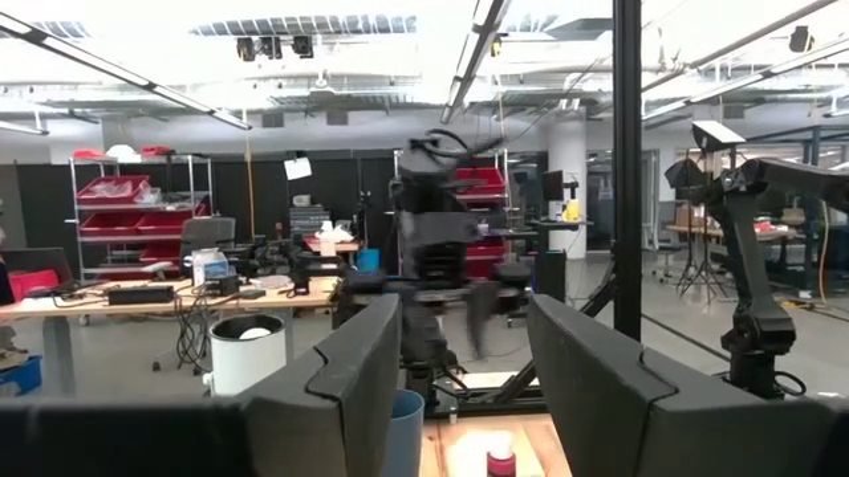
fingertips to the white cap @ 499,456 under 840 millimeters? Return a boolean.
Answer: true
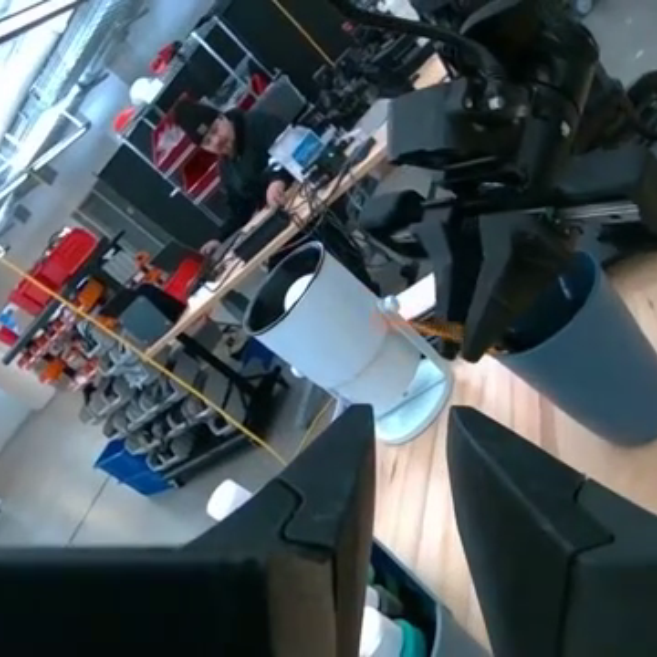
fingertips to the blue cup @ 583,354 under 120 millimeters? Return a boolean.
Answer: false
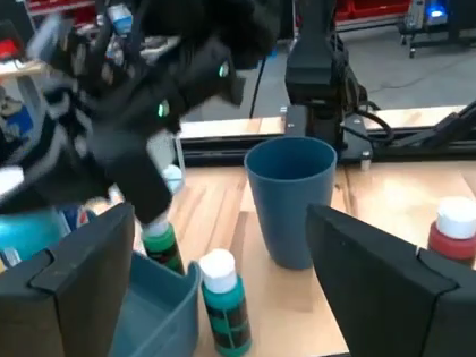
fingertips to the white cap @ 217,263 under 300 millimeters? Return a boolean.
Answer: true
